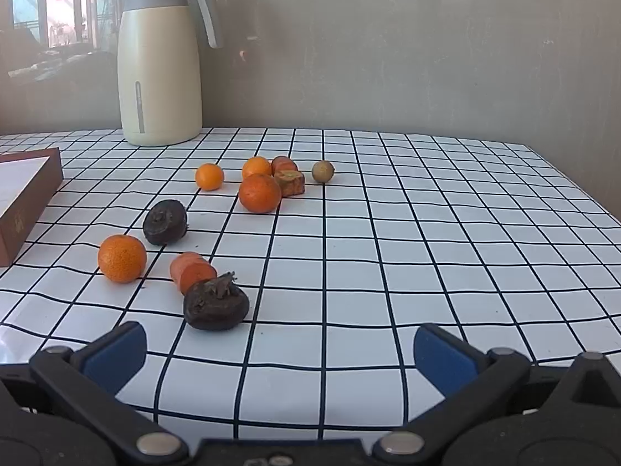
Is the dark wrinkly fruit at pixel 216,306 narrow enough for the fingers, given they open to 20 millimeters? Yes or no?
Answer:
no
Along the camera's depth axis, is the cream thermos jug closer or farther than the dark wrinkly fruit at pixel 216,306?
Answer:
farther
Which way, up or down in the image, would the cream thermos jug have to slide to end up at the dark wrinkly fruit at pixel 216,306?
Answer:
down
